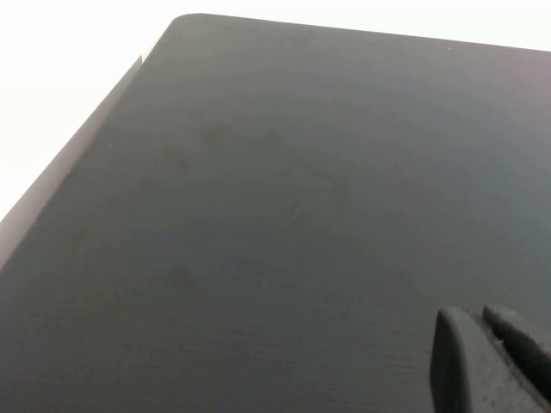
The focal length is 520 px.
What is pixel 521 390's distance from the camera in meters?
0.082

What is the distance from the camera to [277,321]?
26.3 centimetres

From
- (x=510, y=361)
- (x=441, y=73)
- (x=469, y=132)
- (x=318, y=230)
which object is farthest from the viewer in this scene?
(x=441, y=73)

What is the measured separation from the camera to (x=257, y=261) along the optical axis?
29.5 centimetres

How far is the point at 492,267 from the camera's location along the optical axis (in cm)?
30.0

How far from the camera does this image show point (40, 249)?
293 millimetres

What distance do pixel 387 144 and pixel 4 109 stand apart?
1.100 feet

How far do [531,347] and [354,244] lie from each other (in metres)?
0.214

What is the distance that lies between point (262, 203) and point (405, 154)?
12.6cm

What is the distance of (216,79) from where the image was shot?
0.474 m

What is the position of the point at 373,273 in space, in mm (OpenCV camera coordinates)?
(53, 34, 292)

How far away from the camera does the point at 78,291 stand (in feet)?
0.890

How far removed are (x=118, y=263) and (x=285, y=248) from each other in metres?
0.093

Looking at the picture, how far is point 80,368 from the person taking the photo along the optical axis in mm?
236

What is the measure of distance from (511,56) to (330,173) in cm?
32.8

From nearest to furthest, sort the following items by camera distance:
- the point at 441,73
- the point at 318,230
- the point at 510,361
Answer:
the point at 510,361 < the point at 318,230 < the point at 441,73

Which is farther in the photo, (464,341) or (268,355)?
(268,355)

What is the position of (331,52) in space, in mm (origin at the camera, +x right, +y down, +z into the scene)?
(55, -165, 544)

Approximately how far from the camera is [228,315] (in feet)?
0.867

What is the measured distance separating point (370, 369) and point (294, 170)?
0.161m

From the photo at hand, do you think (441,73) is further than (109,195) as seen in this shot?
Yes

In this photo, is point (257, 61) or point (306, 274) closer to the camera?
point (306, 274)

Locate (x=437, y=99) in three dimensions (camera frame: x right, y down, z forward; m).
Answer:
(0.143, -0.101, 0.471)
